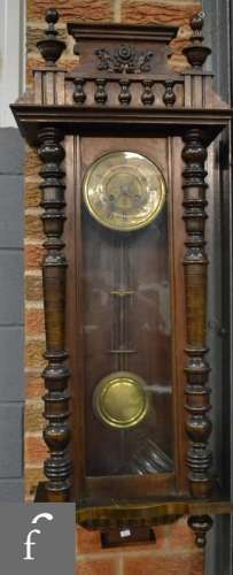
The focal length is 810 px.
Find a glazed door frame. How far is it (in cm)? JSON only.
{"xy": [78, 340], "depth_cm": 170.1}
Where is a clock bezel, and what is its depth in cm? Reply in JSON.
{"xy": [114, 225], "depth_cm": 172.1}
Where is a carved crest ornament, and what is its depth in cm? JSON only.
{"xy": [124, 60], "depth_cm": 169.0}
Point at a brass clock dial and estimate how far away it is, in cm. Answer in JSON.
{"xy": [124, 191], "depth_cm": 171.7}
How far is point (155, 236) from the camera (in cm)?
173.9
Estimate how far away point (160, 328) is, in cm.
173.8
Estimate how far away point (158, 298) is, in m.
1.735
